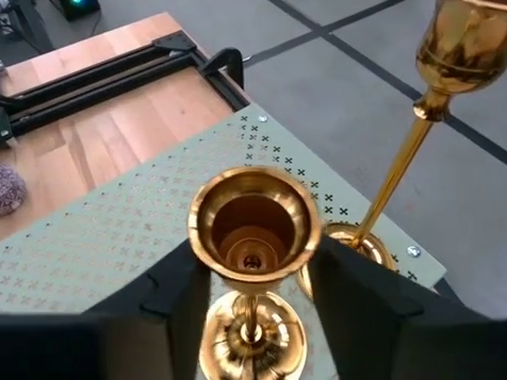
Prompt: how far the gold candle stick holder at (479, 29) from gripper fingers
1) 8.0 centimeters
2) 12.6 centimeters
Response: 1

